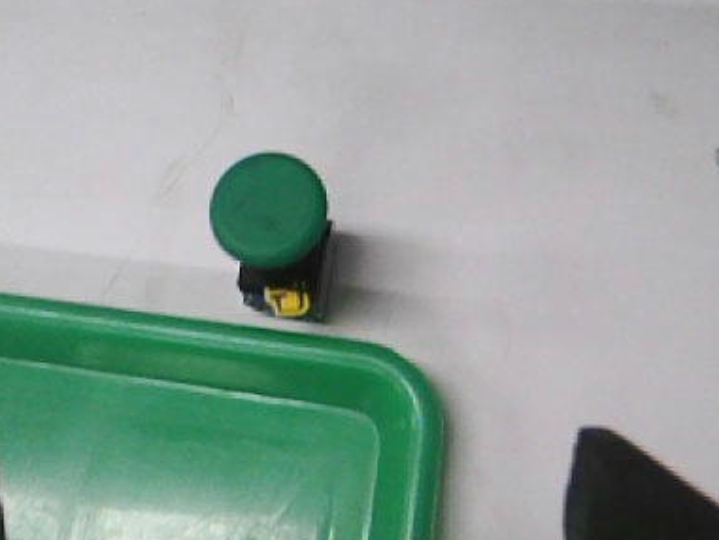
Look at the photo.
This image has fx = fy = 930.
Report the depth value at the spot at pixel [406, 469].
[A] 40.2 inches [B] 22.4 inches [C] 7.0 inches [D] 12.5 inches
[D]
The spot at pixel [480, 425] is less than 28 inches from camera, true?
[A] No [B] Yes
[B]
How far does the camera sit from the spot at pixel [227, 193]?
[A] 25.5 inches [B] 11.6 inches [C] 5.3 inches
[B]
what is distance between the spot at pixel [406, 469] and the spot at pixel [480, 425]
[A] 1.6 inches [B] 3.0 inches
[A]
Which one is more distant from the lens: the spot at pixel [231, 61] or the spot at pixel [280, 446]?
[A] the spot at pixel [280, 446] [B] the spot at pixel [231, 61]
[B]
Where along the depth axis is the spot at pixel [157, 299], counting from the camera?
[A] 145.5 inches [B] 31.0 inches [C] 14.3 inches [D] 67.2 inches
[C]
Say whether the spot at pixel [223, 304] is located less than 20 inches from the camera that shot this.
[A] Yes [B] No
[A]
